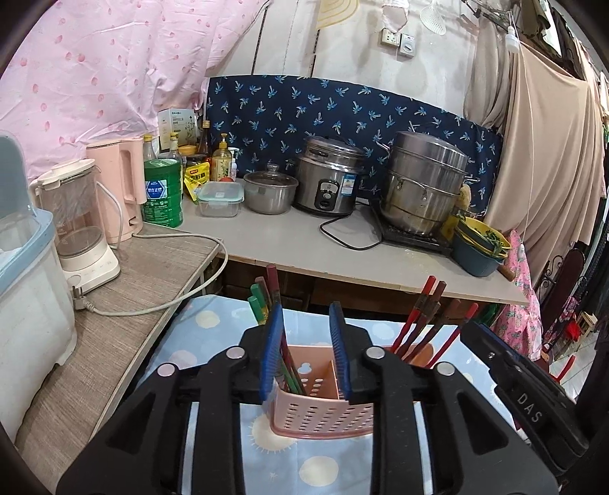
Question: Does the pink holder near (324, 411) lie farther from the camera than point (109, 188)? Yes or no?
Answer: no

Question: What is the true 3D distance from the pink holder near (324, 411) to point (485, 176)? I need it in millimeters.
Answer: I get 1144 millimeters.

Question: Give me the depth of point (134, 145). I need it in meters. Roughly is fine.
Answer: 0.36 meters, roughly.

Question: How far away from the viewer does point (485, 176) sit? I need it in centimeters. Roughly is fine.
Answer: The depth is 82 centimeters.

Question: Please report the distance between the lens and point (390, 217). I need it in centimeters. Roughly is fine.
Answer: Roughly 75 centimeters from the viewpoint.

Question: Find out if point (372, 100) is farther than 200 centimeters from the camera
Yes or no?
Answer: no

